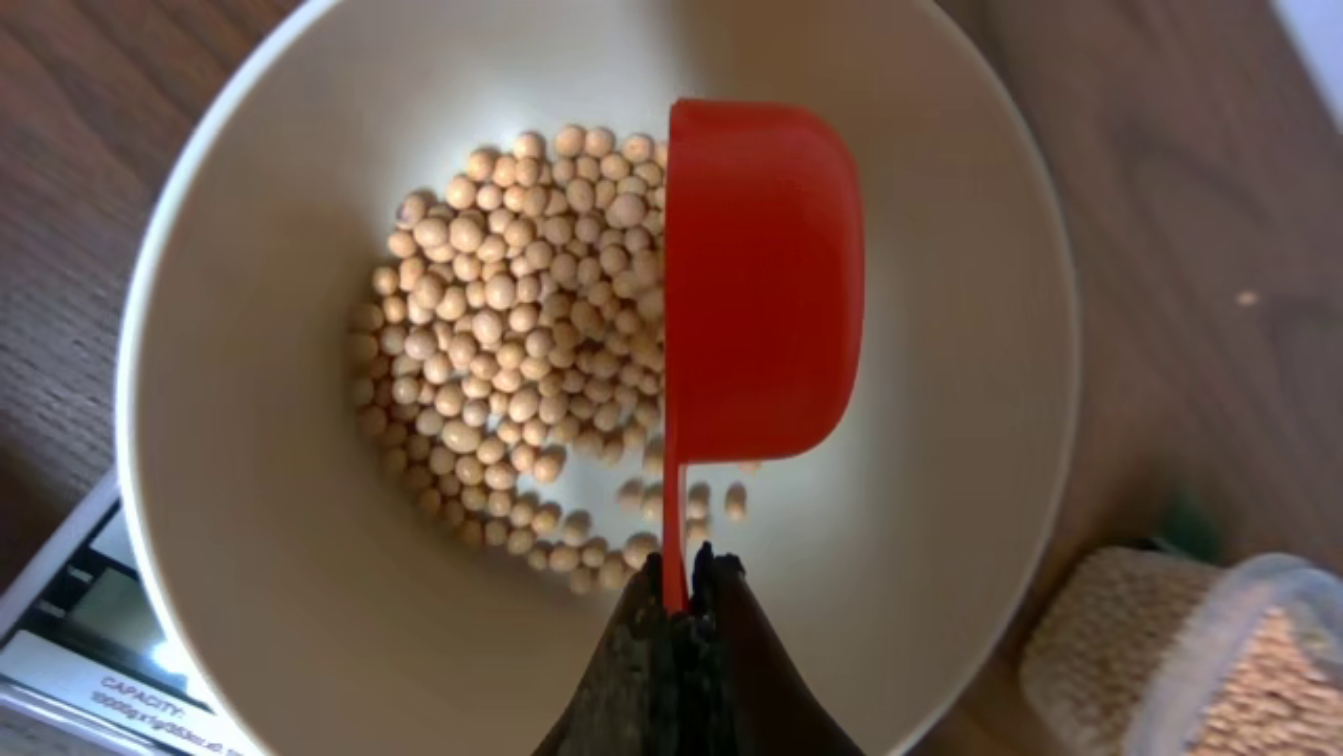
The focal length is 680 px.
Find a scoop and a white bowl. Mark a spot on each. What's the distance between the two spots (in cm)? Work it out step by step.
Scoop: at (762, 175), depth ≈ 9.1 cm
White bowl: at (374, 641), depth ≈ 12.7 cm
Difference in the image plane ≈ 10.2 cm
Depth difference = 12.7 - 9.1 = 3.6 cm
Total distance = √(difference in the image plane² + depth difference²) = √(10.2² + 3.6²) = 10.8 cm
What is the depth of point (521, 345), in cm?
15.8
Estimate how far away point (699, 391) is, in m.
0.091
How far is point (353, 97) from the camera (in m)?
0.101
